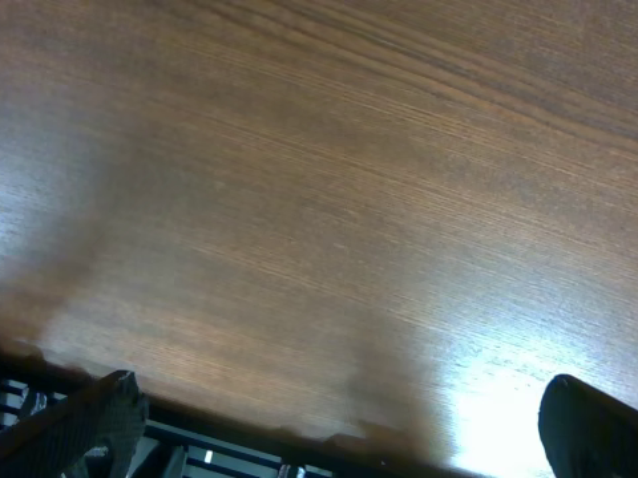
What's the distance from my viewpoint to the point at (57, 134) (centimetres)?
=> About 34.9 cm.
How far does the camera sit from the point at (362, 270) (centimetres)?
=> About 34.9 cm.
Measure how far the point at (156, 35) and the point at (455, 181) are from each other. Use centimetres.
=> About 25.0 cm.
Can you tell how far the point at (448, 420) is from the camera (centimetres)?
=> About 37.1 cm.
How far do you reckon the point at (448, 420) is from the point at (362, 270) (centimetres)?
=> About 15.6 cm.
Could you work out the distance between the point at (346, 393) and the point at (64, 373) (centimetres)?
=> About 25.2 cm.
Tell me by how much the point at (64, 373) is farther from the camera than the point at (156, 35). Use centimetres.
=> About 6.9 cm.
